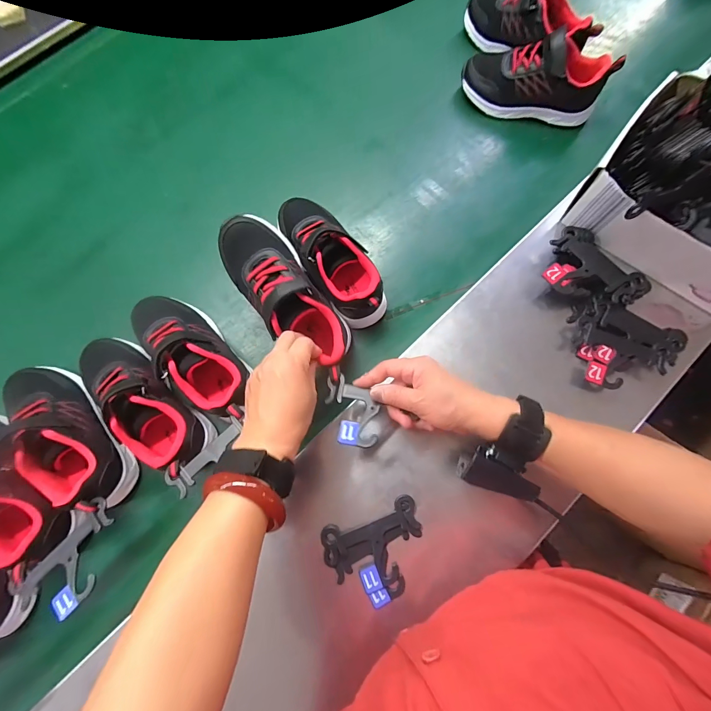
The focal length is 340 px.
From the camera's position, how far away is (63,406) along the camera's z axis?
38.7cm

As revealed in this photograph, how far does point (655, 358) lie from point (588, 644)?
1.060ft

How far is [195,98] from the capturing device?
0.561 m

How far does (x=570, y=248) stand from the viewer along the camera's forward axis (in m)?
0.404

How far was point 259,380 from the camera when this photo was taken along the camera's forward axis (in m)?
0.313

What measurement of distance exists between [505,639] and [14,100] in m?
0.961

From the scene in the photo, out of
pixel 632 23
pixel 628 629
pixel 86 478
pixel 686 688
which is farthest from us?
pixel 632 23

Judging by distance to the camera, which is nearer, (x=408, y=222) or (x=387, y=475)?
(x=387, y=475)

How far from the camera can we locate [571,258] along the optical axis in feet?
1.347

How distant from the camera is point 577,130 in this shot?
52.4 cm

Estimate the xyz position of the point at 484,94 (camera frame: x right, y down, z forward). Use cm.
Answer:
(19.3, -39.2, 50.8)

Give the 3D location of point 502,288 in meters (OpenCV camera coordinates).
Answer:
(0.188, -0.086, 0.432)

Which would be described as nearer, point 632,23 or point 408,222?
point 408,222

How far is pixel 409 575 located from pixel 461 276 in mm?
359

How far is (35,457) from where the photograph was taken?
0.360 metres

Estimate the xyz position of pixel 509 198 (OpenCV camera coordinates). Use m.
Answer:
(0.224, -0.228, 0.494)

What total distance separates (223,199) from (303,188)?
13.5 centimetres

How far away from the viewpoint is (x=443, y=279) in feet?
1.483

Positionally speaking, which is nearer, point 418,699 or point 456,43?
point 418,699

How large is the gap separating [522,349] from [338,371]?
0.230 metres

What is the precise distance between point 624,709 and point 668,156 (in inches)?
16.73

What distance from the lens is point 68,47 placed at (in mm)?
594

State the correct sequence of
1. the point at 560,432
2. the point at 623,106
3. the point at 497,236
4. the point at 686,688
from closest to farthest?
the point at 686,688
the point at 560,432
the point at 497,236
the point at 623,106
